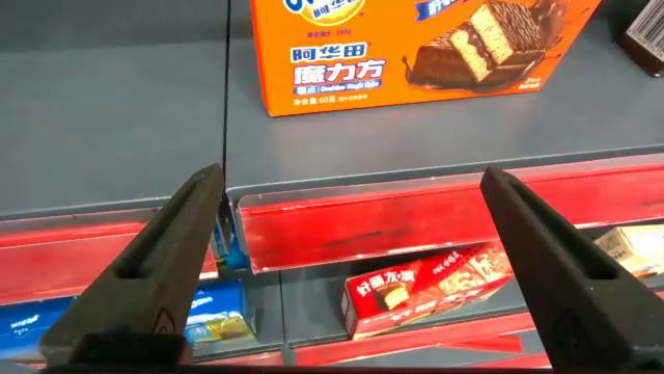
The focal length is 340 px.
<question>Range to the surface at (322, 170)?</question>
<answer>18.7 cm</answer>
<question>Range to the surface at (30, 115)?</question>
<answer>20.1 cm</answer>
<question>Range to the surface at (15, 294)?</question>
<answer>17.7 cm</answer>
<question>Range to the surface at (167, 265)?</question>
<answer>7.8 cm</answer>
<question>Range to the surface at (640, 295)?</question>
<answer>7.2 cm</answer>
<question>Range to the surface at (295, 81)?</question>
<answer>18.7 cm</answer>
